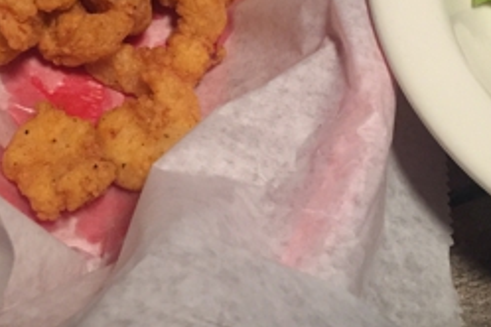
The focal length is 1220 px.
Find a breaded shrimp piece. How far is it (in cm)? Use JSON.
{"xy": [158, 62], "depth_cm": 35.1}
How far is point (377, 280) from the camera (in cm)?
31.8
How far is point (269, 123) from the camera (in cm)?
31.4
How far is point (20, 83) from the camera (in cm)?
36.5
